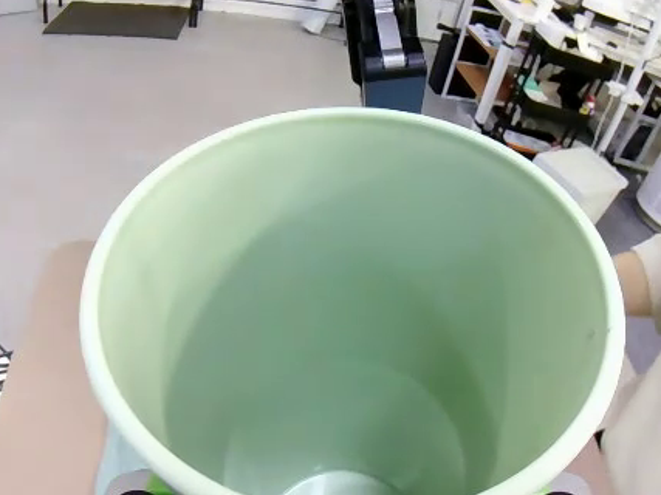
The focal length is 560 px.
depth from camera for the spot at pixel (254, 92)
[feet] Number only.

9.1

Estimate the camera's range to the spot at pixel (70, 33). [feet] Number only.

9.9

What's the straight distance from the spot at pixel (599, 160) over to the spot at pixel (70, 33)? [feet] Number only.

10.0

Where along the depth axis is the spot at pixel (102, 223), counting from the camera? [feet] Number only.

6.2

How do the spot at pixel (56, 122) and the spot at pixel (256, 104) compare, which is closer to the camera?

spot at pixel (56, 122)

